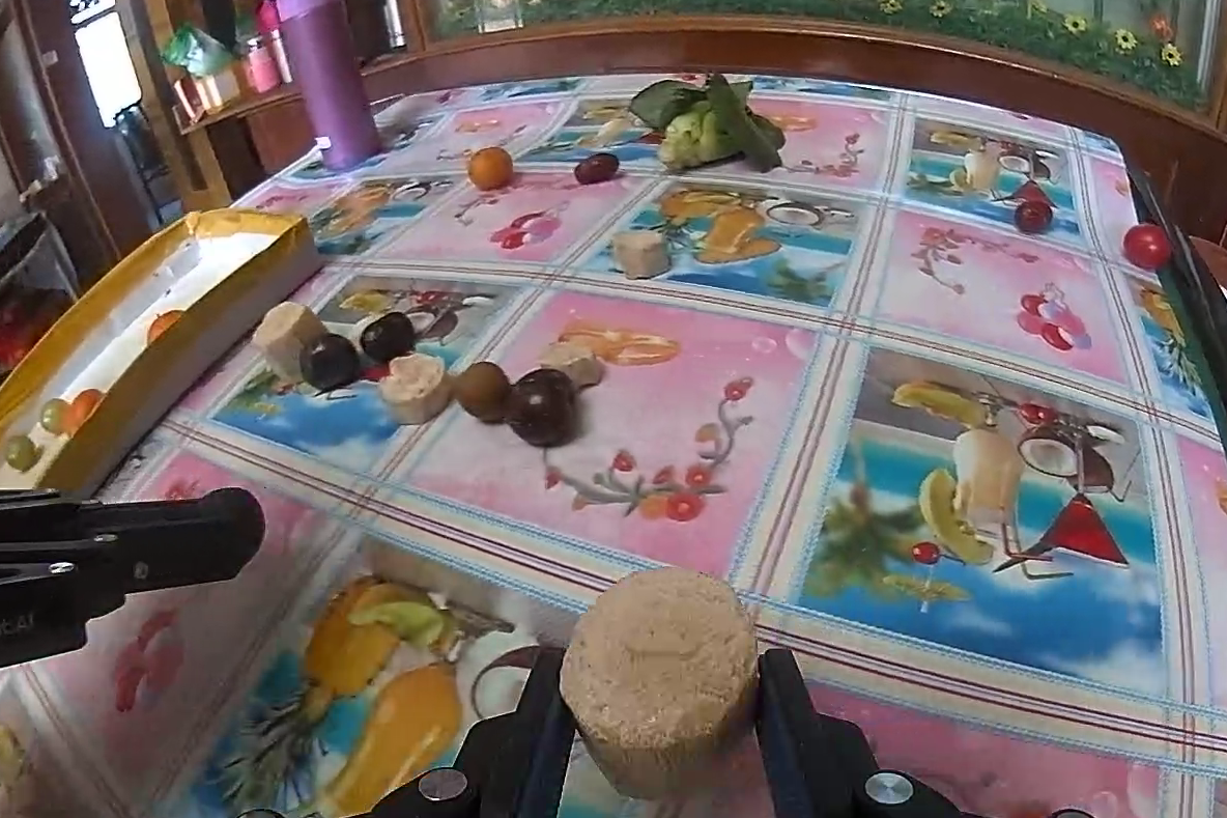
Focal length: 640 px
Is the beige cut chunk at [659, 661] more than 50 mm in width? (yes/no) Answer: No
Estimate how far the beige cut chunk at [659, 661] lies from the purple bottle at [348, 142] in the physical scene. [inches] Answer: 24.3 in
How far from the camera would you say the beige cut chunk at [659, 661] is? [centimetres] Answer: 9.9 cm
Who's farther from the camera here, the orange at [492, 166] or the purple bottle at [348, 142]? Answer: The purple bottle
